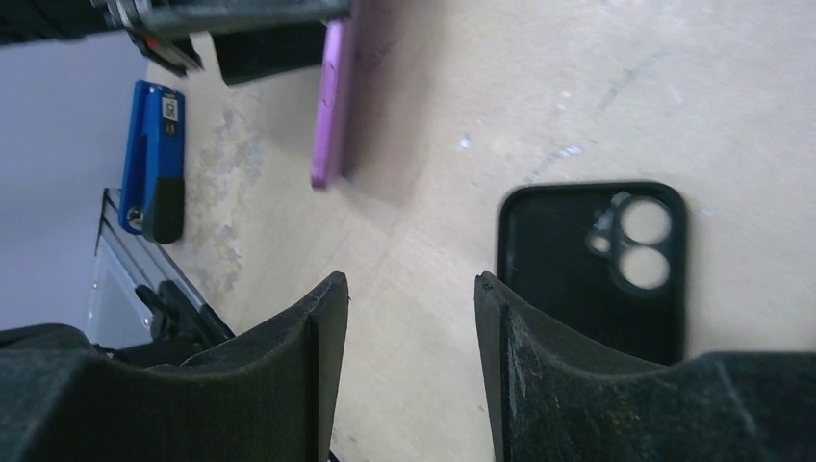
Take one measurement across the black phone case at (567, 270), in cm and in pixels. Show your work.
Real size ≈ 7.6 cm
Edge pixels: (498, 269), (684, 273)
Size in pixels = √((684 - 498)² + (273 - 269)²) = 186 px
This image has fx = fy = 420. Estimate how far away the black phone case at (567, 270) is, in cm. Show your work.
Depth = focal length × real size / size in pixels = 420 × 7.6 / 186 = 17.2 cm
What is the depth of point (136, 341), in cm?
48.0
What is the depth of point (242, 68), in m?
0.245
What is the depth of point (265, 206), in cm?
32.2
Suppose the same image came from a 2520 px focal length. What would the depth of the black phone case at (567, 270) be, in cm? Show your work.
Depth = focal length × real size / size in pixels = 2520 × 7.6 / 186 = 103.0 cm
